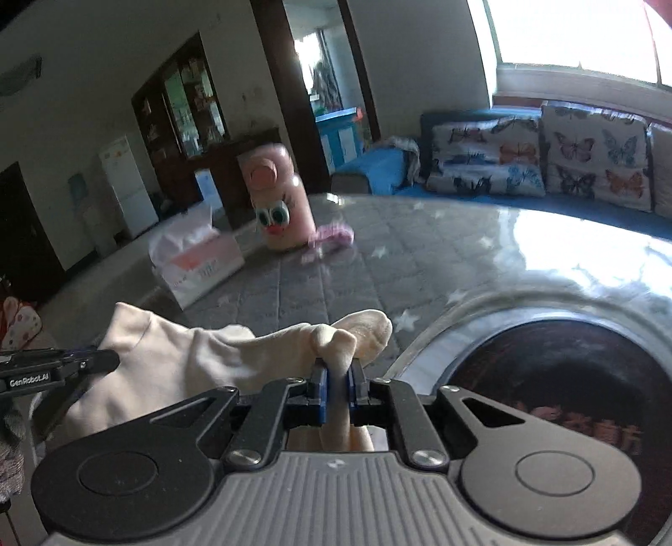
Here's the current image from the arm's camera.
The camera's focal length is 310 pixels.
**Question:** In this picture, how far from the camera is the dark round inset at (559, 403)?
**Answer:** 0.18 m

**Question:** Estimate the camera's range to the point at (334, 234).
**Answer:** 0.44 m

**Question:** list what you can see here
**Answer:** A cream cloth in a gripper, a tissue pack, a pink container with a cartoon face, a table with a dark round inset, a blue sofa with cushions, and a wooden cabinet.

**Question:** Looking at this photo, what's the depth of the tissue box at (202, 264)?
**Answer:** 0.41 m

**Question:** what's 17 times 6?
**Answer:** 17 times 6 is 102.

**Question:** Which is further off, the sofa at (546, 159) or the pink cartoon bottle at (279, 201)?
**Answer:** the sofa

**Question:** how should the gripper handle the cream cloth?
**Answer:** pinch a fold, lift slowly, avoid snagging

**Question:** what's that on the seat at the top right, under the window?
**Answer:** cushions with a butterfly print

